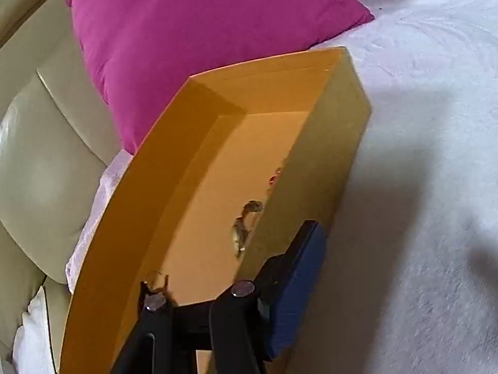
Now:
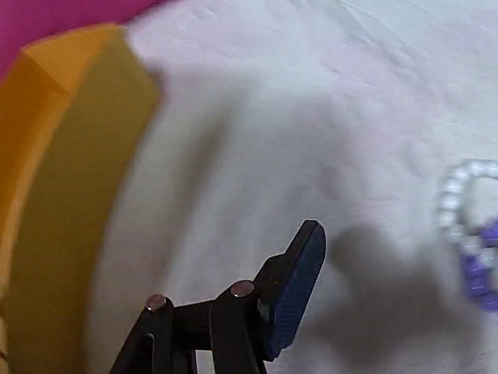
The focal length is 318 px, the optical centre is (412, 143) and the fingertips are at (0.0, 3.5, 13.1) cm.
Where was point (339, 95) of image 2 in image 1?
out of view
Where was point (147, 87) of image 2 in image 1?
[363, 99]
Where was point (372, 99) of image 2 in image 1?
out of view
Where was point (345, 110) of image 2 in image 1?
out of view
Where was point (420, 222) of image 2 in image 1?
out of view
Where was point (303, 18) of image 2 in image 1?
[468, 46]
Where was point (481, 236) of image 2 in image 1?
out of view
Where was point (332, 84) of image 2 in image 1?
out of view
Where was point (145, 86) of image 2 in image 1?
[362, 98]
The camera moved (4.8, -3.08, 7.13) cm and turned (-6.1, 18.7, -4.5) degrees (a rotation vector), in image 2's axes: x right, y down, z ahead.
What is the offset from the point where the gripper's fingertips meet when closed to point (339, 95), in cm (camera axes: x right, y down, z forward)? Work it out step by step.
Match in image 1: out of view, so can't triangulate
Depth ≈ 17.6 cm
Right of the camera = (x − centre x) × depth / focal length = (339 − 412) × 17.6 / 318 = -4.0 cm
Down from the camera = (y − centre y) × depth / focal length = (95 − 143) × 17.6 / 318 = -2.7 cm
From the fingertips = (right, down, depth) − fingertips = (-4.0, -2.7, 17.6) − (0.0, 3.5, 13.1) = (-4.0, -6.2, 4.5) cm
Between the fingers? no
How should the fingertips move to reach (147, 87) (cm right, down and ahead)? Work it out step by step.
Match in image 1: (363, 99)
Lens distortion: too large to triangulate
Depth ≈ 13.9 cm
Right of the camera ≈ -15.9 cm
Down from the camera ≈ -3.4 cm
From the fingertips = (right, down, depth) − fingertips = (-15.9, -3.4, 13.9) − (0.0, 3.5, 13.1) = (-15.9, -6.9, 0.8) cm
Between the fingers? no
